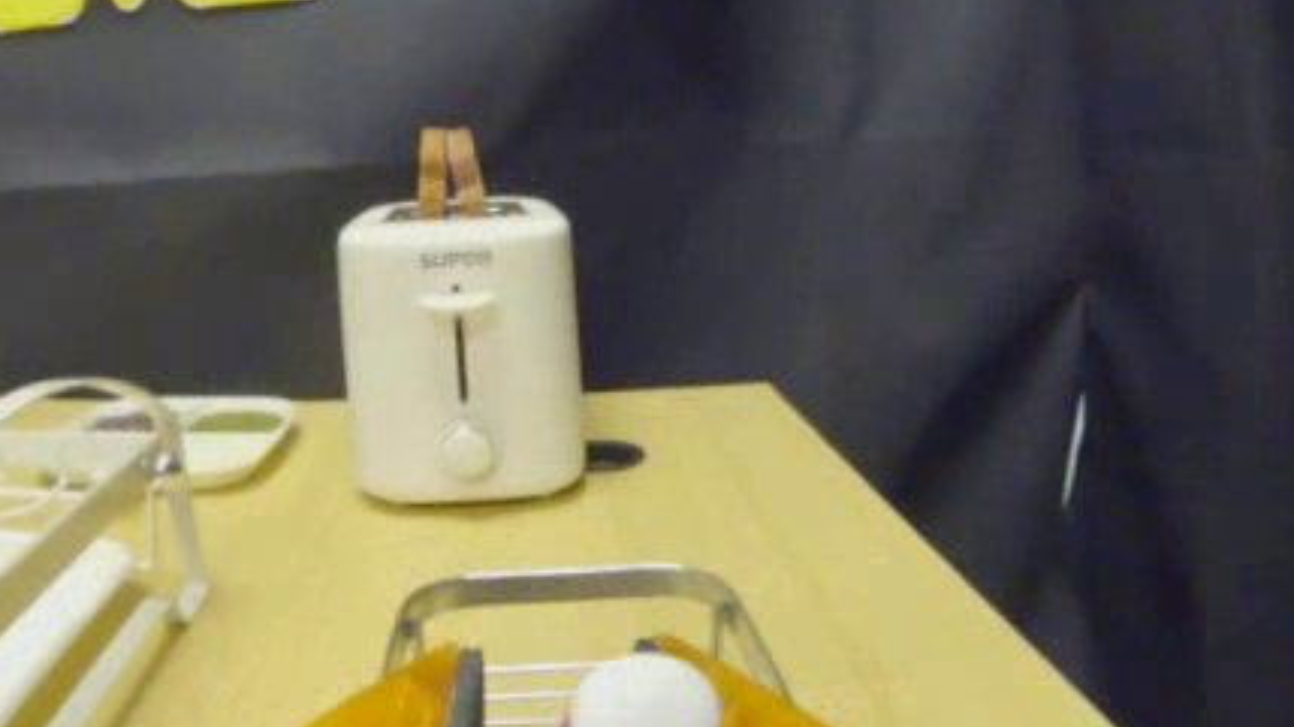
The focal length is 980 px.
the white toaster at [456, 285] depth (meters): 0.477
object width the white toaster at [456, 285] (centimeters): 12.0
